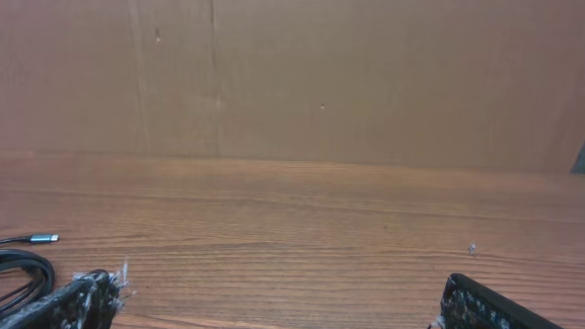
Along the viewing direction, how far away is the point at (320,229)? 17.4 in
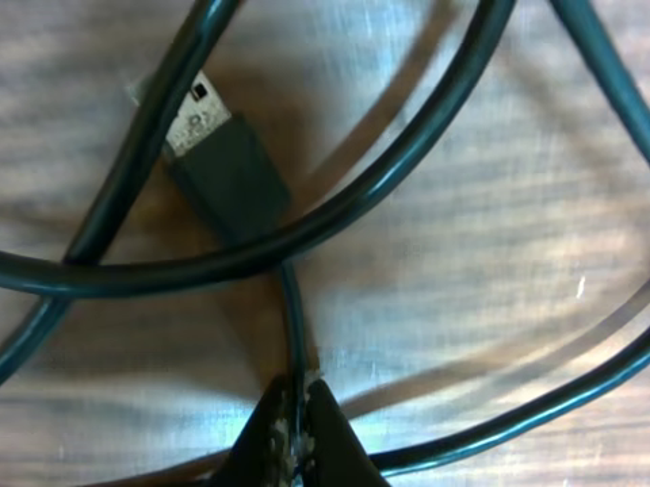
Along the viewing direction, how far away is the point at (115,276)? 2.9 in
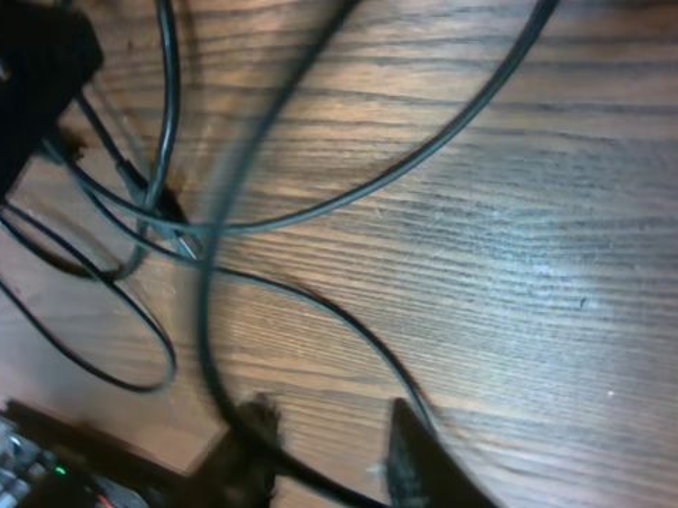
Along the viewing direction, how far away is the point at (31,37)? 4.9 in
